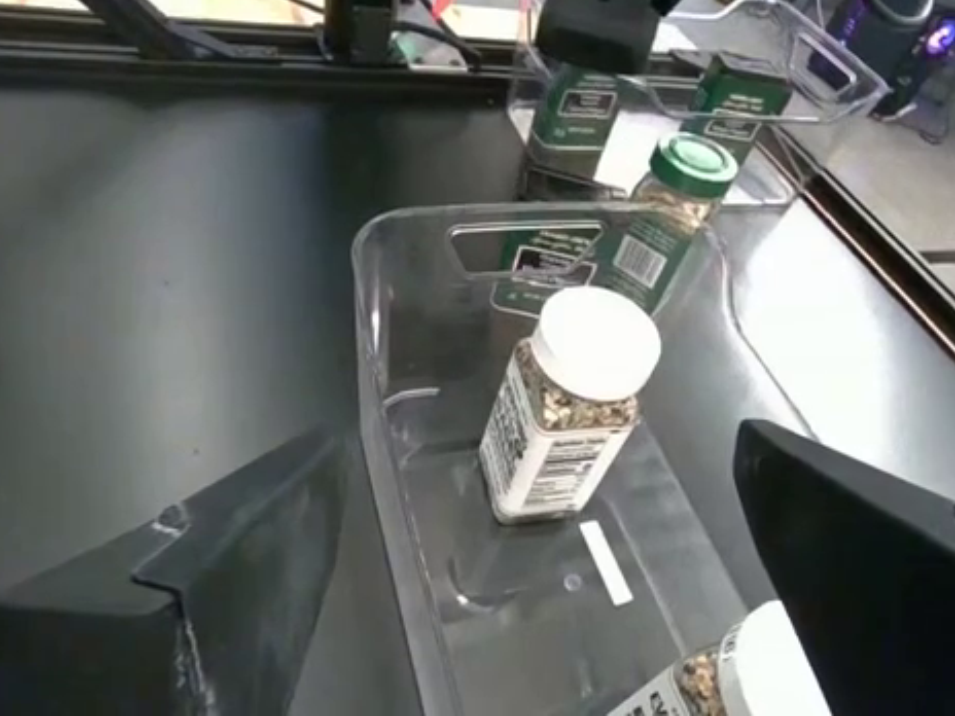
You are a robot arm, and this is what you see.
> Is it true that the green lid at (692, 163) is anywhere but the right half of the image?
No
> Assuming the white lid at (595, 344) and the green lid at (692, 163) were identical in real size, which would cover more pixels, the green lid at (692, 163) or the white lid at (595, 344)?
The white lid
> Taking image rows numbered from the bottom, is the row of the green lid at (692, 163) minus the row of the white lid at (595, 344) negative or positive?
Positive
